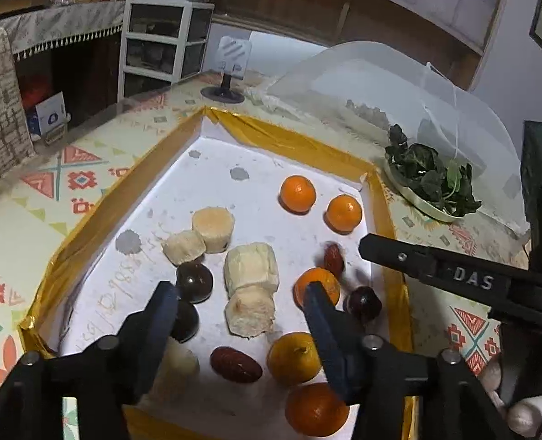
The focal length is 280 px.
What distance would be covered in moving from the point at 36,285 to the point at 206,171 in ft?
0.668

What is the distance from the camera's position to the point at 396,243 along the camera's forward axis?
170 mm

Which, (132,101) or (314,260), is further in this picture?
(132,101)

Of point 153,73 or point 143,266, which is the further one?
point 153,73

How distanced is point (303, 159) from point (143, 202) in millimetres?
204

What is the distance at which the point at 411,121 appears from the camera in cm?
58.0

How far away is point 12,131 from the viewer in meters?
0.514

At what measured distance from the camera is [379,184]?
1.019 feet

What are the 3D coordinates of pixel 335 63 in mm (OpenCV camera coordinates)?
(136, -307, 485)

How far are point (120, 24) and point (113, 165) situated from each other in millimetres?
1412

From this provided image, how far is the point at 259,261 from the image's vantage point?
18.5 centimetres

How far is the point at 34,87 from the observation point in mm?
880

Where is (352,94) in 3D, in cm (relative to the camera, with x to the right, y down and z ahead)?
(17.6, -25.8, 52.8)

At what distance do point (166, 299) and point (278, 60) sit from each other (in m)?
0.952

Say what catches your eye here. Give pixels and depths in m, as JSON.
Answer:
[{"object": "gold-edged tray", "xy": [280, 133], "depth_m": 0.335}]

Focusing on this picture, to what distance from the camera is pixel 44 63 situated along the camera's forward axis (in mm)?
1030

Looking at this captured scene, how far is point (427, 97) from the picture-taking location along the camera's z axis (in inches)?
21.04

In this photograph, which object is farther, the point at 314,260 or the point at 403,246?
the point at 314,260
